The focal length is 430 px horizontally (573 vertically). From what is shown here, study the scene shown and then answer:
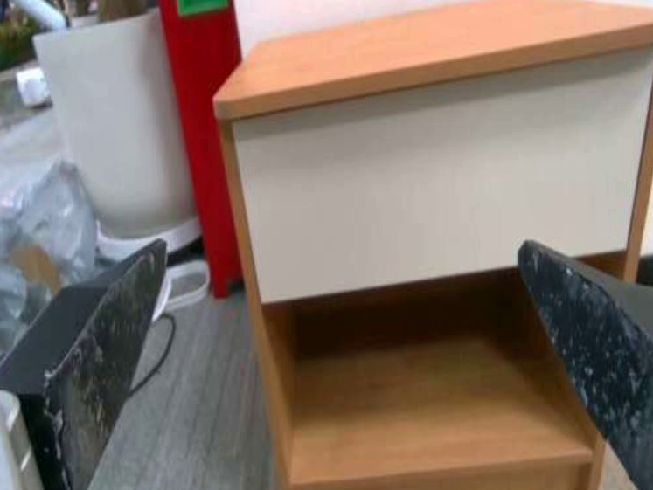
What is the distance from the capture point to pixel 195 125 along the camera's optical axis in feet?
2.812

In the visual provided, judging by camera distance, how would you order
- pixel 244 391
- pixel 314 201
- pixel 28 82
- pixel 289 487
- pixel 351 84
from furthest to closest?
pixel 28 82 > pixel 244 391 > pixel 289 487 > pixel 314 201 > pixel 351 84

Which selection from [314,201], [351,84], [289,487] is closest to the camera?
[351,84]

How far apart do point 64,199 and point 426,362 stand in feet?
2.829

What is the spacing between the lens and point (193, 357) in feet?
2.770

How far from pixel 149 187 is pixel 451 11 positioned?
0.722m

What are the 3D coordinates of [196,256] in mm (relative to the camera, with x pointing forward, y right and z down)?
(1099, -341, 22)

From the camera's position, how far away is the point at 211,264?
3.155 ft

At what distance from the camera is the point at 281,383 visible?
0.521m

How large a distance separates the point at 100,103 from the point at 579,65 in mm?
891

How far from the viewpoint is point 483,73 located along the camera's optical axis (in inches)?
14.12

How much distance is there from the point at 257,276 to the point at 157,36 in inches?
26.63

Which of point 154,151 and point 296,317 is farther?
point 154,151

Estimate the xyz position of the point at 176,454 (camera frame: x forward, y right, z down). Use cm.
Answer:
(67.1, -24.1, 25.2)

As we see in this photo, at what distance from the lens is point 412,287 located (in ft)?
2.616

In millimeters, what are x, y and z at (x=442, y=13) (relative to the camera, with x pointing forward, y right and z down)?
(590, 157, -237)

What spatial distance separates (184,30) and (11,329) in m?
0.490

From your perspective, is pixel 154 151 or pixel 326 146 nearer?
pixel 326 146

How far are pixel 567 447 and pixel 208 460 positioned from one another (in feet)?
1.628

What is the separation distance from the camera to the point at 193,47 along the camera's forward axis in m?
0.809

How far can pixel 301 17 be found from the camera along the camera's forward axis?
0.670 m

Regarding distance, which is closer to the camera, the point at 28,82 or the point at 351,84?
the point at 351,84

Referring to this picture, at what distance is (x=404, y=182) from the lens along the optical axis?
39.6 centimetres
